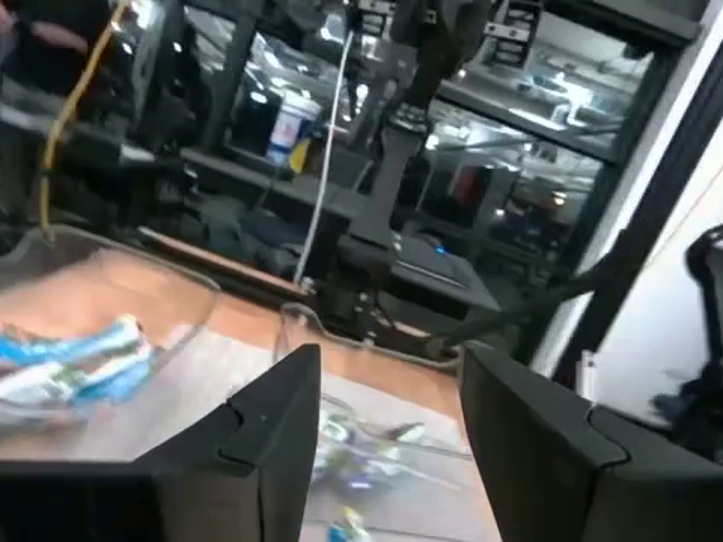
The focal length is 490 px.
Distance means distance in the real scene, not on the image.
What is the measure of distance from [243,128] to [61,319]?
0.805 metres

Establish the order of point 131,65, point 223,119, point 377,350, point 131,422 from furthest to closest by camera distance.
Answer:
point 131,65, point 223,119, point 377,350, point 131,422

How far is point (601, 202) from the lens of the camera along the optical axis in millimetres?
3283

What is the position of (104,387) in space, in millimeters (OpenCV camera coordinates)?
(-208, 94, 379)

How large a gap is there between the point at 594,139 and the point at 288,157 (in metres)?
2.482

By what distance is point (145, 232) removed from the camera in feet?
2.728

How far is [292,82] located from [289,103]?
6.1cm

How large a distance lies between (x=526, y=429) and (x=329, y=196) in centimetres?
106.8

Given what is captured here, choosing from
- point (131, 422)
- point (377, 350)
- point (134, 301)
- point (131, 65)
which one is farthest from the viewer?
point (131, 65)

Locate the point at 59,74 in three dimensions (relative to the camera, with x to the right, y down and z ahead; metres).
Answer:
(-1.690, -1.101, 2.620)

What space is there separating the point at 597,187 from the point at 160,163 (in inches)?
106.81

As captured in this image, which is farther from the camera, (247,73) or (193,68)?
(193,68)

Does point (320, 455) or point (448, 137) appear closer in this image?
point (320, 455)

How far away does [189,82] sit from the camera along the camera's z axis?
303.8 cm

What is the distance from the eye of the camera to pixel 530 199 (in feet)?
11.079

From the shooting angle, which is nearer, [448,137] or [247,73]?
[247,73]

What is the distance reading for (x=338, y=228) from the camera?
3.286 feet

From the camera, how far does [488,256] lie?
348.5cm

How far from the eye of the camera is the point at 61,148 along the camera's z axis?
1.775m

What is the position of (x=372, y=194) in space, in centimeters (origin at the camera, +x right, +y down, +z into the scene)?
(1.6, -11.7, 75.6)

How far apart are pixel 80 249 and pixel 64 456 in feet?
1.282

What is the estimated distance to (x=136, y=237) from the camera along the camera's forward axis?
0.787 m

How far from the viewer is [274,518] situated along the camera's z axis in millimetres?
65
